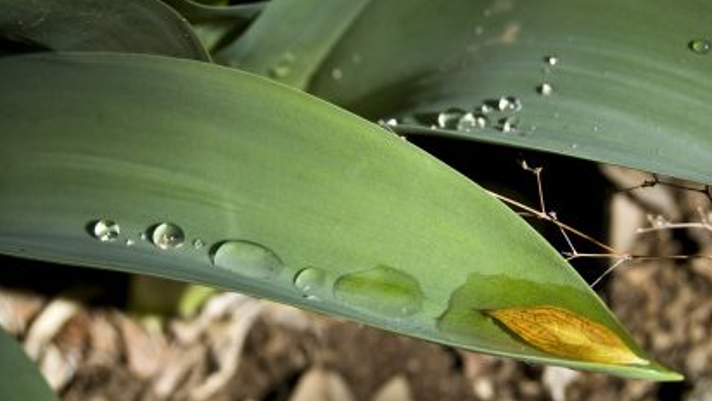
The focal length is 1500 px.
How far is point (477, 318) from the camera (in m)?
0.219
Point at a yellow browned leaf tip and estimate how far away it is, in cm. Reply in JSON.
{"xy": [565, 334], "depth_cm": 21.9}
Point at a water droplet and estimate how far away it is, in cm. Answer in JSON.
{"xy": [381, 291], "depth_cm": 22.5}
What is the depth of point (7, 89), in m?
0.255
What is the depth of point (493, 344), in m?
0.215
